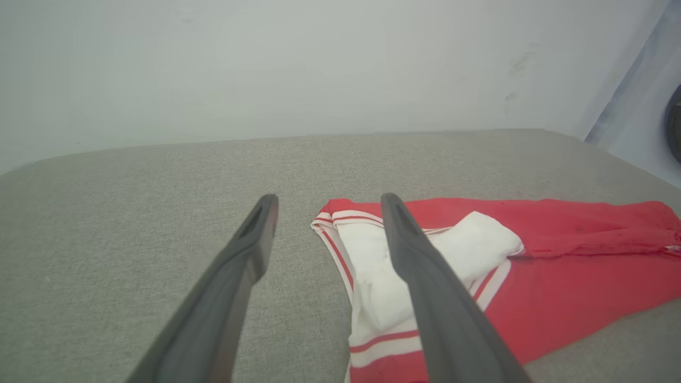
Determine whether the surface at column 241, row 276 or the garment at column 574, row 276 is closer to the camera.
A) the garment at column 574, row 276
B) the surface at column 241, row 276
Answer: B)
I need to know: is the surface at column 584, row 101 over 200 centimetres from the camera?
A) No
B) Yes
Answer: A)
